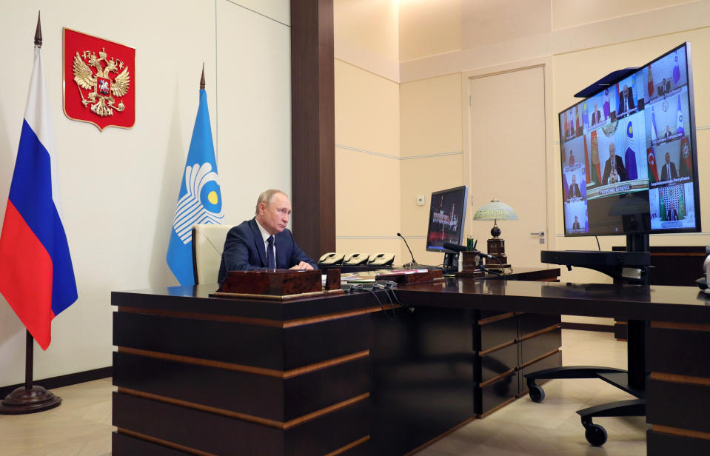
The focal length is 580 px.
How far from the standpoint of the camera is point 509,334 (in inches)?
127

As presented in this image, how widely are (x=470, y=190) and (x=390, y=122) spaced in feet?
4.12

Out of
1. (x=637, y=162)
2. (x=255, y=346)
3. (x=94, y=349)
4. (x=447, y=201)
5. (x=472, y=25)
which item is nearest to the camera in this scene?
(x=255, y=346)

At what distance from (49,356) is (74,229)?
32.5 inches

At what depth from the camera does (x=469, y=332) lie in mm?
2875

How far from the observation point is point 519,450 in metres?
2.52

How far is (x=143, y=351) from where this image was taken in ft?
7.29

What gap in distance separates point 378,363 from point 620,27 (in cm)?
487

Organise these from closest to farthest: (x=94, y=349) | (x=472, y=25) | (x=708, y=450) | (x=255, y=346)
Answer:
(x=708, y=450) → (x=255, y=346) → (x=94, y=349) → (x=472, y=25)

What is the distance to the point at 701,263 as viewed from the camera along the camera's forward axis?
470 centimetres

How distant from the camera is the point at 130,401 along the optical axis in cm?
224

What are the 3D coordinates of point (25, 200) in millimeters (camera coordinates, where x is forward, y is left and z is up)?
(3338, 1894, 160)

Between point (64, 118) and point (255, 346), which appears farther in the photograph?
point (64, 118)

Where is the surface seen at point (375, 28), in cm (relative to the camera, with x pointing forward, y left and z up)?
(670, -24, 230)

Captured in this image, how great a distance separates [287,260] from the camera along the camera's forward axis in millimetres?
3209

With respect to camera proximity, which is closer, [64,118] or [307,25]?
[64,118]

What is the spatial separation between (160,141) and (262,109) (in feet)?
3.80

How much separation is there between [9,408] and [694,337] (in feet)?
11.0

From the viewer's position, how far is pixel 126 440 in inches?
88.0

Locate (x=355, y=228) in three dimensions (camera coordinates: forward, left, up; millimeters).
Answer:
(6273, 0, -4)

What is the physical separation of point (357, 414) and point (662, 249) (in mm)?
3818

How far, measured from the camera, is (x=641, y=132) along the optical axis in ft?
7.55

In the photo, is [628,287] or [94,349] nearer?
[628,287]
